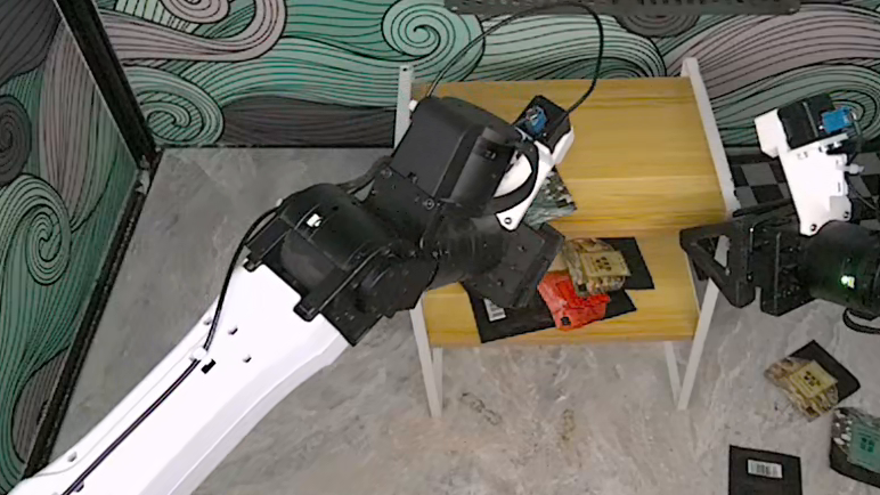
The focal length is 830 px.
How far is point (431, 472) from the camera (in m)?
0.916
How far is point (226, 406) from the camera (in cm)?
42.8
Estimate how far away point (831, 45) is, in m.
1.137
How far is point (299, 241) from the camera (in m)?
0.461
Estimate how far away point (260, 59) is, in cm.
115.8
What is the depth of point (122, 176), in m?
1.227
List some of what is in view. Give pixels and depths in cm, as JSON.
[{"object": "oolong tea bag on shelf top", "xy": [804, 386], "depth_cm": 97.6}, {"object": "jasmine tea bag", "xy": [868, 448], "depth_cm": 92.9}, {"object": "black tea bag with barcode", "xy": [765, 487], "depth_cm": 90.5}, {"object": "black tea bag", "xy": [538, 315], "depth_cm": 85.2}]
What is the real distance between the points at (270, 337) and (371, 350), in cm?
59.6
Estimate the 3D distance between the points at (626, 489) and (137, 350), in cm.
61.3
